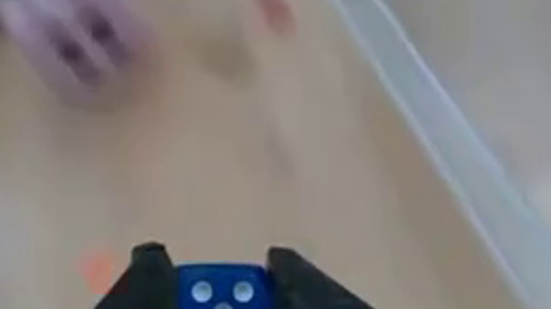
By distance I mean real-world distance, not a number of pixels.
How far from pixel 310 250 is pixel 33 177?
23.0 cm

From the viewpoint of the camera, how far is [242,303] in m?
0.097

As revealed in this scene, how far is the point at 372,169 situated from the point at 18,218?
9.72 inches

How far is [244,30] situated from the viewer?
0.490m

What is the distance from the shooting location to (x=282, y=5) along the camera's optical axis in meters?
0.491

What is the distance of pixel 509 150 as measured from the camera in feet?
1.180

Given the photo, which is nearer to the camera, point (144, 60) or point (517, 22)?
point (517, 22)

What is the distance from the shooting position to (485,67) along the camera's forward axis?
15.55 inches

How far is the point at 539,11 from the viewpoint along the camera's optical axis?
404mm

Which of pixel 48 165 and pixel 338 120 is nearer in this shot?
pixel 338 120

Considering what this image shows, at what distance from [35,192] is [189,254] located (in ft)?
0.492

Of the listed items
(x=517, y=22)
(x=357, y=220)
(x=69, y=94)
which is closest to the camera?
(x=357, y=220)

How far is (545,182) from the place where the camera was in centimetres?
34.3

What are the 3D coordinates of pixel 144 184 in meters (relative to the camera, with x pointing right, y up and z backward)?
(-0.085, -0.019, -0.438)

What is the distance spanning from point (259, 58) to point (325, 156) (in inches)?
4.05

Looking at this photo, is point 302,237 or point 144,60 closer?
point 302,237

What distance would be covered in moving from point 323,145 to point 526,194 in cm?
11.0

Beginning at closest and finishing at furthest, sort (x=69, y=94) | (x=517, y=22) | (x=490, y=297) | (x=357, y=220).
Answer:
1. (x=490, y=297)
2. (x=357, y=220)
3. (x=517, y=22)
4. (x=69, y=94)

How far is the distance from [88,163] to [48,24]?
0.098 meters

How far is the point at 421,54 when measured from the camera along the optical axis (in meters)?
0.418

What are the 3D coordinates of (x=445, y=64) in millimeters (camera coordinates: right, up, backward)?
(92, 50, -407)

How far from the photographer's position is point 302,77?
1.448ft

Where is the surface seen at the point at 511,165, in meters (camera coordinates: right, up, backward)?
(0.110, -0.005, -0.354)
